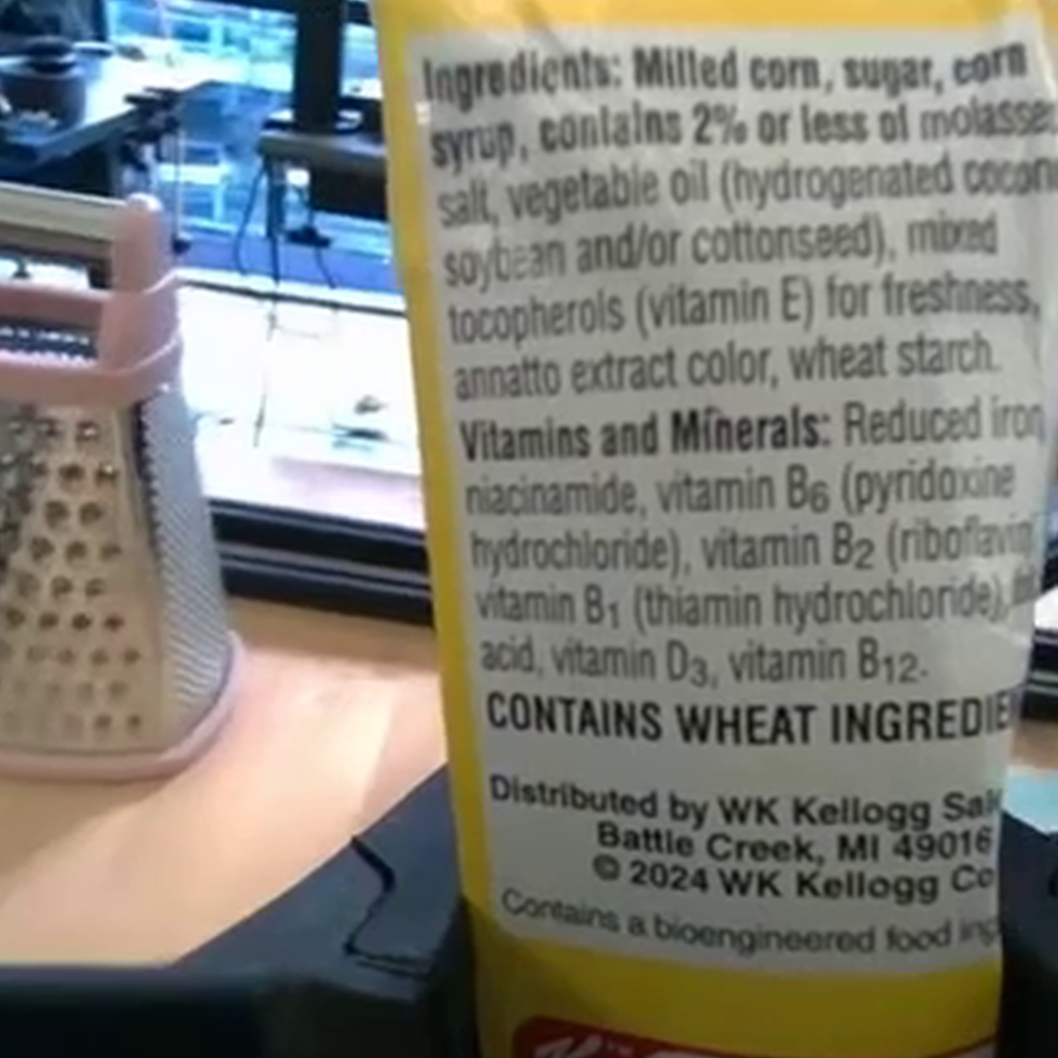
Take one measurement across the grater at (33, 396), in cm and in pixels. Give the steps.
Real size ~ 24.8 cm
Edges: (17, 187), (63, 776)
Apparent size = sqrt((63 - 17)**2 + (776 - 187)**2) = 591 px
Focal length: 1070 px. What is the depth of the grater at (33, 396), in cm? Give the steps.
Depth = focal length * real size / apparent size = 1070 * 24.8 / 591 = 44.9 cm
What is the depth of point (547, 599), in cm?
6.4
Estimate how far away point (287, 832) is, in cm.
46.8
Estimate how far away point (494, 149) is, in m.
0.06
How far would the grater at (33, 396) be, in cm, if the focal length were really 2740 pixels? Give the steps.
Depth = focal length * real size / apparent size = 2740 * 24.8 / 591 = 115.0 cm
